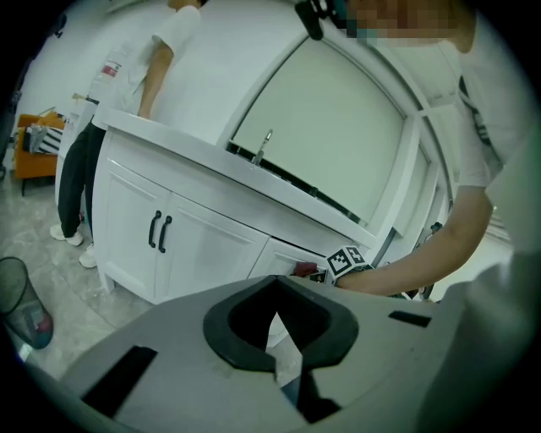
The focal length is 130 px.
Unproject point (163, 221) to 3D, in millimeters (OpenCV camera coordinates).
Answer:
(-300, 19, 288)

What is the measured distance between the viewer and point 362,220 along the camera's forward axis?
121.5 cm

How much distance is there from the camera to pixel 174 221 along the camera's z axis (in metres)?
0.29

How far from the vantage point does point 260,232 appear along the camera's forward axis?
0.34 meters

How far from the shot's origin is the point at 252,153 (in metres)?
0.88

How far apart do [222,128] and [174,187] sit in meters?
0.58

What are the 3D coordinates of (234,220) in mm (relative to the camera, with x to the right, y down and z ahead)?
(-100, 14, 324)

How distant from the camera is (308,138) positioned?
90.0 cm

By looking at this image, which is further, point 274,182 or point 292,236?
point 292,236

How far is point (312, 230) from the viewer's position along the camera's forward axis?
36.6 centimetres

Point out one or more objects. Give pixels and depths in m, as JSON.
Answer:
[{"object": "tap", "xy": [264, 143], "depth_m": 0.614}]

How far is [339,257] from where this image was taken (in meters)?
0.30

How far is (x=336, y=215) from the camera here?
12.92 inches

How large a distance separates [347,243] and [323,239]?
111mm

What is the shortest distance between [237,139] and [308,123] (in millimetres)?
569

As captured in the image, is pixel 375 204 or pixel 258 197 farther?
pixel 375 204

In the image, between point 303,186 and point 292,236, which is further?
point 303,186

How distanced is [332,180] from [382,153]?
766mm
